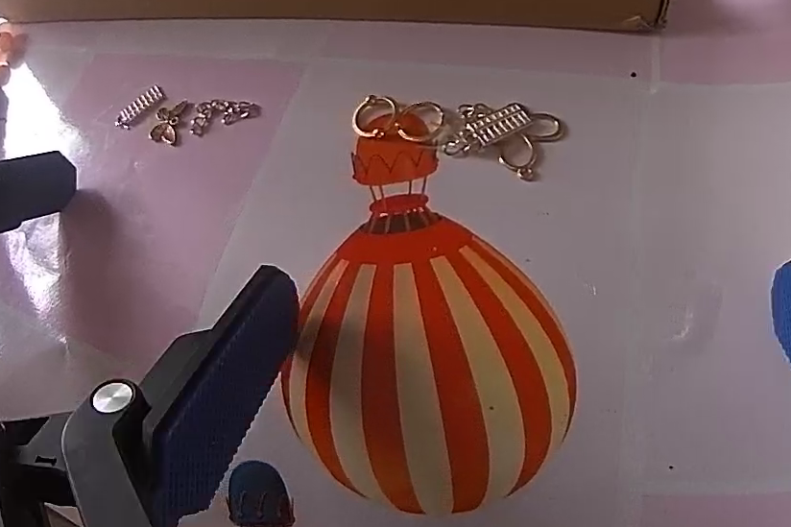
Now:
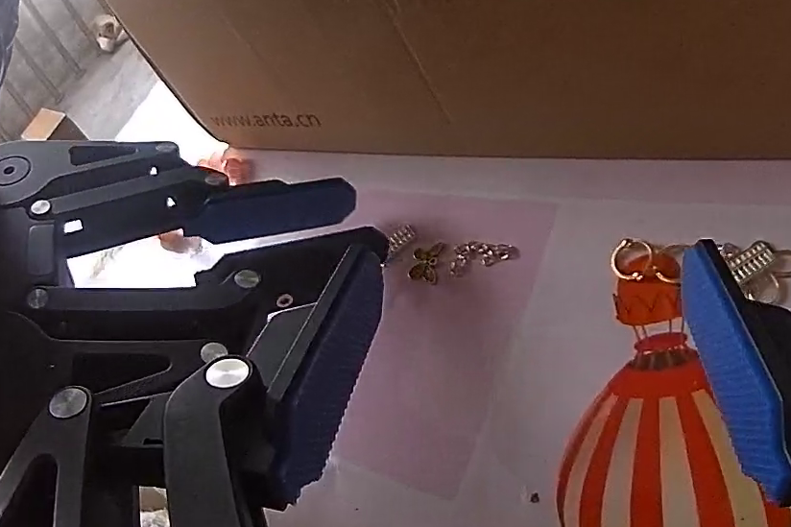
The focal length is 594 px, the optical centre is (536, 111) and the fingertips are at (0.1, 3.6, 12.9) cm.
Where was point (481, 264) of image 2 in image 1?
[221, 123]
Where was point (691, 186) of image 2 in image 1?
[449, 48]
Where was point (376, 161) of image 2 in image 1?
[138, 27]
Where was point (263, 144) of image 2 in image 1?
[36, 15]
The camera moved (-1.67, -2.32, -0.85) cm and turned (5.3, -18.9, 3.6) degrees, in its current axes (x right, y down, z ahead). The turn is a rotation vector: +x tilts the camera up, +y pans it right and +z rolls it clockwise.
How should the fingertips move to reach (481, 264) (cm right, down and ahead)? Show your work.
Same point in image 1: (221, 123)
Lens distortion: significant, but it mostly cancels in the depth
Corrected for the turn = (221, 123) rotated by (-5.3, 18.9, -3.6) degrees = (443, 187)
Parallax in y = 187 - 264 = -77 px
Pixels from centre = 187 - 111 = 76 px
Depth = (focal length × move down - pixels from centre × move ahead) / parallax = (594 × (-2.32) - 76 × (-0.85)) / (-77) = (-1378.08 - (-64.6)) / (-77) = -1313.48 / (-77) = 17.1 cm
Right of the camera = (x - centre x) × depth / focal length = (481 - 536) × 17.1 / 594 = -1.6 cm
Down from the camera = (y - centre y) × depth / focal length = (264 - 111) × 17.1 / 594 = 4.4 cm
From the fingertips = (right, down, depth) - fingertips = (-1.6, 4.4, 17.1) - (0.1, 3.6, 12.9) = (-1.7, 0.8, 4.2) cm
If I closed now, would that point be between the fingertips? no
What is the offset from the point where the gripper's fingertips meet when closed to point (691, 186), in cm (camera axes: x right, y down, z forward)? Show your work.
Same point in image 1: (449, 48)
Lens distortion: small
Corrected for the turn = (449, 48) rotated by (-5.3, 18.9, -3.6) degrees = (645, 103)
Parallax in y = 103 - 186 = -83 px
Pixels from centre = 103 - 111 = -8 px
Depth = (focal length × move down - pixels from centre × move ahead) / parallax = (594 × (-2.32) - (-8) × (-0.85)) / (-83) = (-1378.08 - 6.8) / (-83) = -1384.88 / (-83) = 16.7 cm
Right of the camera ≈ 4.5 cm
Down from the camera ≈ 2.2 cm
From the fingertips = (right, down, depth) - fingertips = (4.5, 2.2, 16.7) - (0.1, 3.6, 12.9) = (4.4, -1.4, 3.8) cm
If I closed now, would that point be between the fingertips? no
